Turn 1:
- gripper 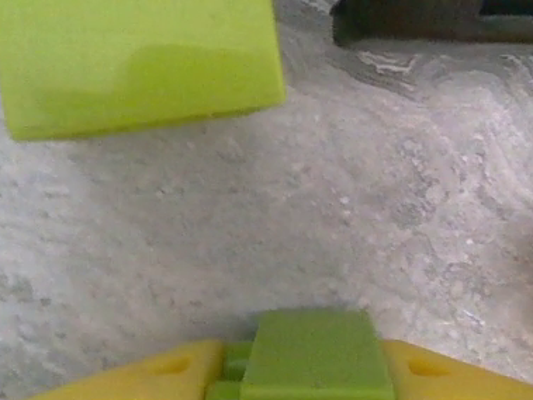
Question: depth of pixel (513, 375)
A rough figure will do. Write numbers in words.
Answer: Eleven centimetres

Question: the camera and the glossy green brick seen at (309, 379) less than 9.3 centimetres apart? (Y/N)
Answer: Y

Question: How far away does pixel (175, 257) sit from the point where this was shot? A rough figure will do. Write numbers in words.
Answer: Ten centimetres

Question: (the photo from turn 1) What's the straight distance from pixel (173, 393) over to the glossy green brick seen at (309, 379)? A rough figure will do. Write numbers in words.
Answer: Two centimetres

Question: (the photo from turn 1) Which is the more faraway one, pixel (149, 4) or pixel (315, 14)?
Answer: Pixel (315, 14)

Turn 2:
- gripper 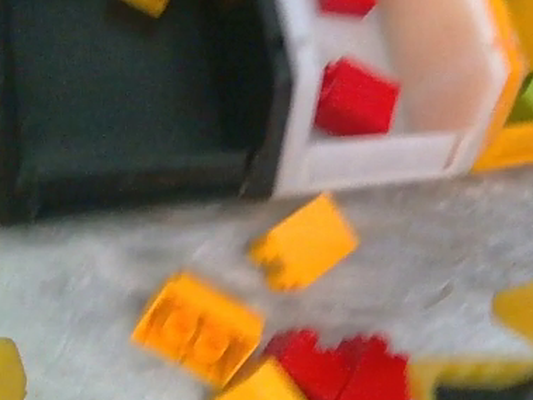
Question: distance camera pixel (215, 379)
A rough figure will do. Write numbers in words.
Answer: Twenty-five centimetres

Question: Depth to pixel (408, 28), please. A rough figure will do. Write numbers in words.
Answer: Thirty-three centimetres

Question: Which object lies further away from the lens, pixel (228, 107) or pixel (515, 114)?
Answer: Pixel (515, 114)

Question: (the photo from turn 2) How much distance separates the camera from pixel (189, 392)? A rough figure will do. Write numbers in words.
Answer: Twenty-six centimetres

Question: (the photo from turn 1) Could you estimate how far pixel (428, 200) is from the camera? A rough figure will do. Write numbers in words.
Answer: Ten centimetres

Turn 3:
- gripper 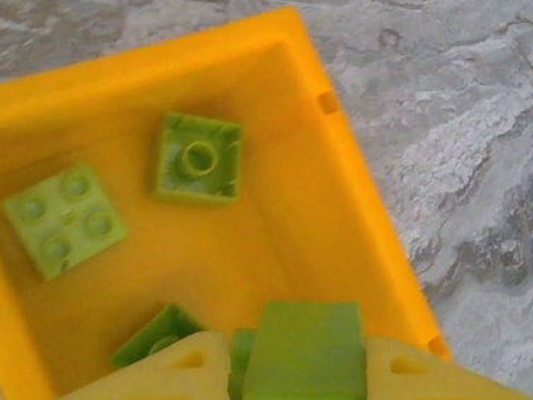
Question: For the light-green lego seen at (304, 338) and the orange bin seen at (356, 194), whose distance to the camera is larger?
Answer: The orange bin

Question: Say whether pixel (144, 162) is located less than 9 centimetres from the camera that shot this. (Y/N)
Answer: N

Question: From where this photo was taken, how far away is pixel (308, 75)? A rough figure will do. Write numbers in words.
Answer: Eighteen centimetres

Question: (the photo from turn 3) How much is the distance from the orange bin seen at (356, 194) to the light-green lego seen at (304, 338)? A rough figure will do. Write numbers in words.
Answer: Ten centimetres

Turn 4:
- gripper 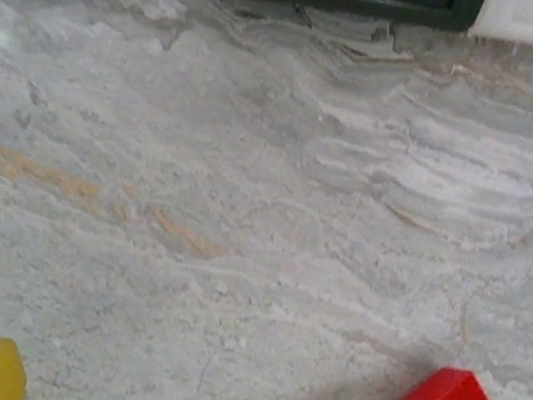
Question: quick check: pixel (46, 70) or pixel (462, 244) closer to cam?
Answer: Pixel (46, 70)

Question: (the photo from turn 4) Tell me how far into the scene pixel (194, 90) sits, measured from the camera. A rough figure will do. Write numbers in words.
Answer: Twenty-three centimetres

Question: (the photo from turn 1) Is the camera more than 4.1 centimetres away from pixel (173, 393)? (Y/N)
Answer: Y

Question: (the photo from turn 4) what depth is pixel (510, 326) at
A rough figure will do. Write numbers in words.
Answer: Twenty-five centimetres

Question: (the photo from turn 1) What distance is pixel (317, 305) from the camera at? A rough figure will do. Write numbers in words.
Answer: Ten centimetres

